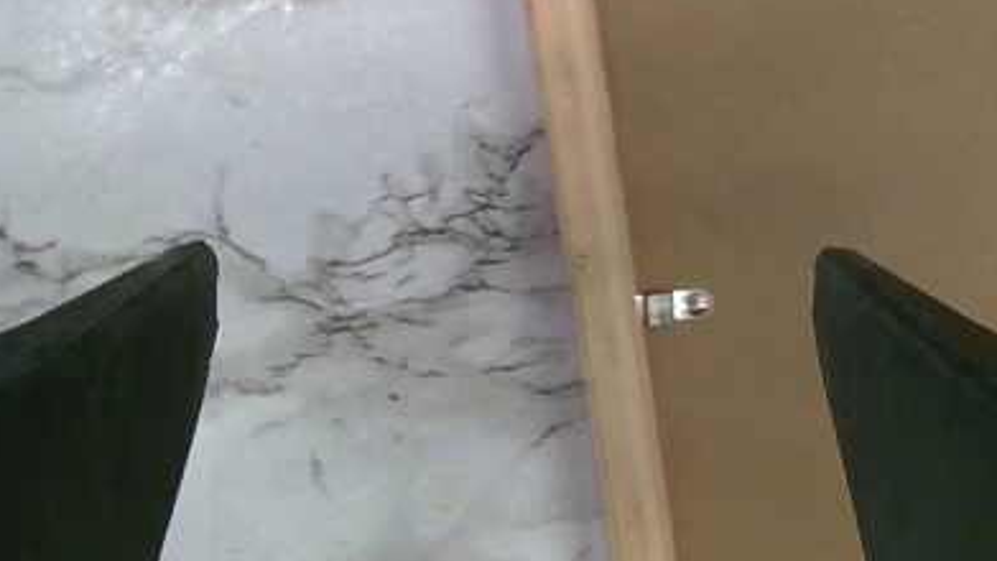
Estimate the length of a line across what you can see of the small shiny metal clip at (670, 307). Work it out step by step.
Real span ≈ 1.8 cm
Edge pixels: (642, 310), (713, 303)
Span in the image = √((713 − 642)² + (310 − 303)²) = 71 px
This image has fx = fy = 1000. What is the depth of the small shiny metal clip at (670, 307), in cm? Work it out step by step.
Depth = focal length × real span ÷ span in the image = 1000 × 1.8 ÷ 71 = 25.4 cm
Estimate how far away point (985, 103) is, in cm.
24.3
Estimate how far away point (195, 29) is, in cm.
23.8
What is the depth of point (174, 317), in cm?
13.2
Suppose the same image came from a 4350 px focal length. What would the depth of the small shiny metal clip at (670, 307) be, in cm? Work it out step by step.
Depth = focal length × real span ÷ span in the image = 4350 × 1.8 ÷ 71 = 110.3 cm
